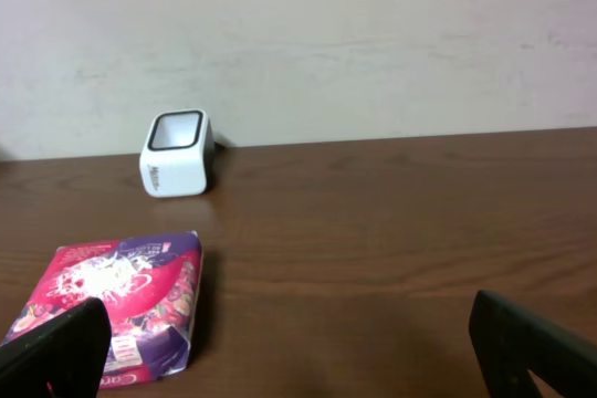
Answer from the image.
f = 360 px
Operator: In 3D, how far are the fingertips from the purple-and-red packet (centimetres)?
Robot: 21.3 cm.
